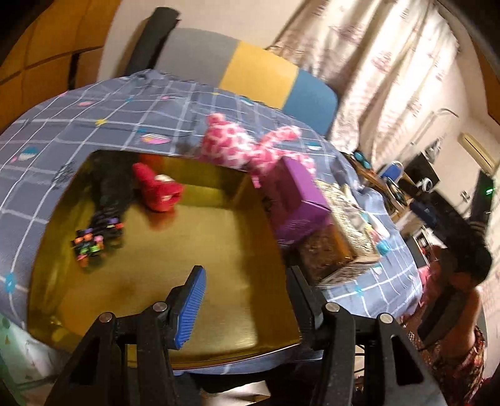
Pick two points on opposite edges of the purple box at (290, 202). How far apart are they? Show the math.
Actual span ≈ 11.6 cm
Opposite edges: (271, 168), (310, 235)
Span in the image = √((310 − 271)² + (235 − 168)²) = 78 px
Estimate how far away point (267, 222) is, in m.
0.262
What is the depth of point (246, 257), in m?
0.274
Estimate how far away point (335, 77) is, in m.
0.951
